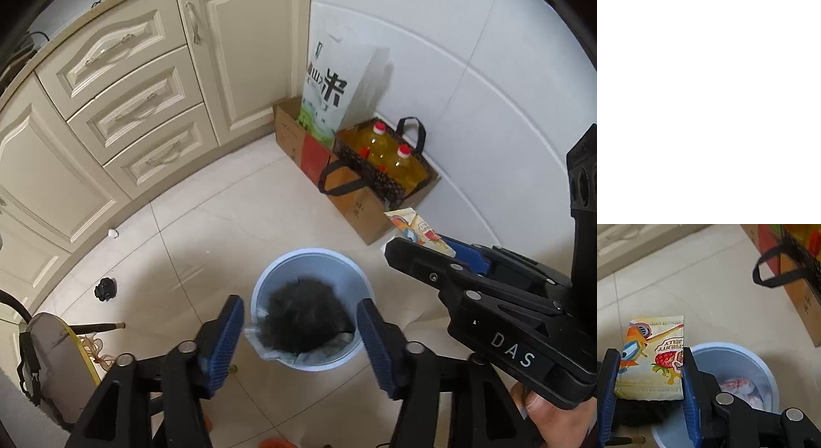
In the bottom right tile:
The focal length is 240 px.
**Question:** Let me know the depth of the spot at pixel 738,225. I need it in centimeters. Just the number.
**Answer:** 91.0

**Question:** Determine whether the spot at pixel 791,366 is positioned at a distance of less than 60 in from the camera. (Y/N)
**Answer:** Y

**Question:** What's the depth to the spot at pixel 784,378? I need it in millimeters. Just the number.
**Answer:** 679

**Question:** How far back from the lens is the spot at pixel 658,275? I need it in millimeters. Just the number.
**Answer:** 919

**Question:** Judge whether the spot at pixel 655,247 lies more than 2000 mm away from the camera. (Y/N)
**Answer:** N

